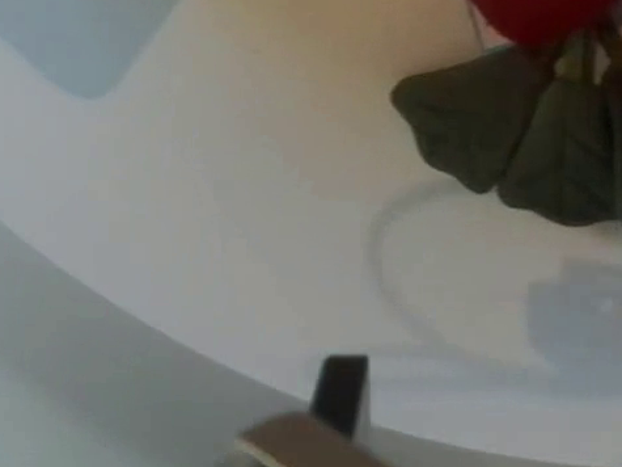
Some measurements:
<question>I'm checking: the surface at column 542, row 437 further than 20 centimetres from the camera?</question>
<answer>Yes.</answer>
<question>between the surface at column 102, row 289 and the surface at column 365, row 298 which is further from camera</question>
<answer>The surface at column 102, row 289.</answer>
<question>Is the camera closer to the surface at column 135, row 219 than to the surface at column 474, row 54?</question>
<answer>No.</answer>
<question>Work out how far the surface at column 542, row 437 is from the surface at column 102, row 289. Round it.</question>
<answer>Approximately 29 centimetres.</answer>
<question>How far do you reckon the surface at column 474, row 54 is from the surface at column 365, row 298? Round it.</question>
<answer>Approximately 16 centimetres.</answer>
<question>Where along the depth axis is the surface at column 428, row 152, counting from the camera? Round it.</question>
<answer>Approximately 45 centimetres.</answer>
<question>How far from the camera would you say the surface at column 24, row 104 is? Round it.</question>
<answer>Approximately 57 centimetres.</answer>
